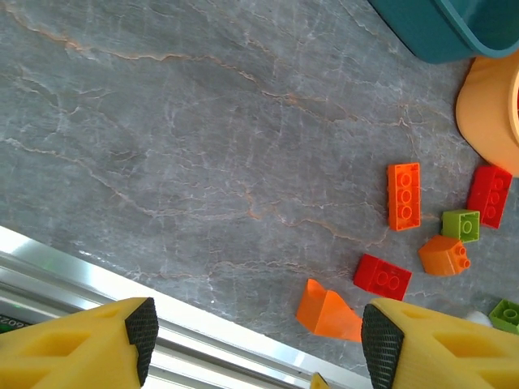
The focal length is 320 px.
[INFO] the long red lego at [402, 176] estimated length (inches): 2.5
[INFO] lens-to-long red lego at [402, 176] distance (inches): 11.9
[INFO] sensor-to-small green brick at [460, 222] distance (inches): 12.8
[INFO] true distance the long red lego at [402, 176] to the small green brick at [460, 222] (inches): 3.4
